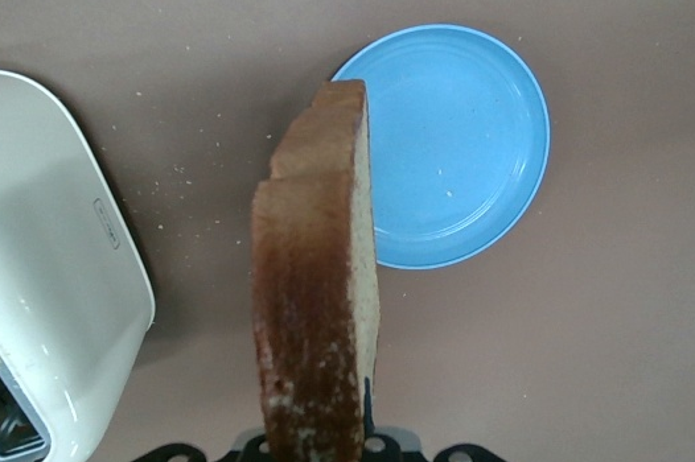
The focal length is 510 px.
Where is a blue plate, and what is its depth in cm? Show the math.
Location: (460, 126)
Endpoints: (424, 25), (478, 252)
Apparent size = sqrt((478 - 424)^2 + (252 - 25)^2) = 233 px
True size: about 19.5 cm
Depth = focal length * true size / apparent size = 510 * 19.5 / 233 = 42.7 cm
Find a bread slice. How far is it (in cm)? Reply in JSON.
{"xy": [316, 298], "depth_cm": 9.7}
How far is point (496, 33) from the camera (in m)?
0.40
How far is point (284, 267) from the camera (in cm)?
9.9
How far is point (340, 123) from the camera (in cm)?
15.0
